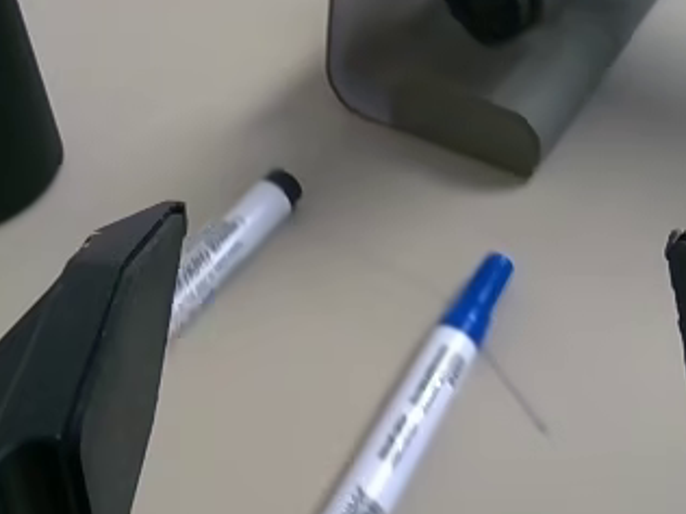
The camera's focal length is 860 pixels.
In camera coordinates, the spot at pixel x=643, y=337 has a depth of 24.7 centimetres.
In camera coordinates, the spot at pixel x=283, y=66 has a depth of 34.4 centimetres.
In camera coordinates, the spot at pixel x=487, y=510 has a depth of 21.6 centimetres.
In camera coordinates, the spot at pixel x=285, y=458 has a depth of 22.9 centimetres.
